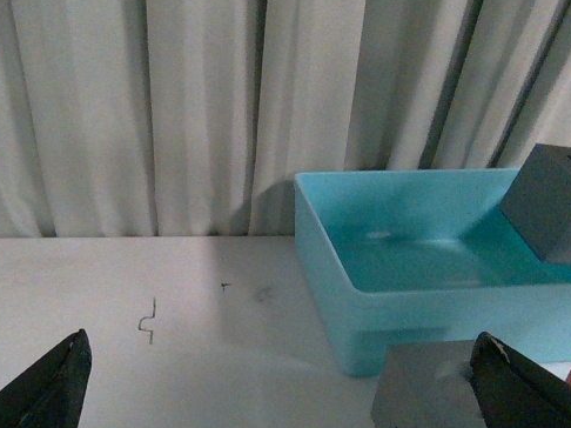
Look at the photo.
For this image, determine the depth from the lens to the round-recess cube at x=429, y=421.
291 mm
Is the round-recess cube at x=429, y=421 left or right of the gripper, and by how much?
Right: 117 mm
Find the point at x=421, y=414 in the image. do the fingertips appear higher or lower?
Higher
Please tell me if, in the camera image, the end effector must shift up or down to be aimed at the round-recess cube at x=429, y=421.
Down
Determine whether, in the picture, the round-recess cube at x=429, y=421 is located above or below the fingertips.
Below
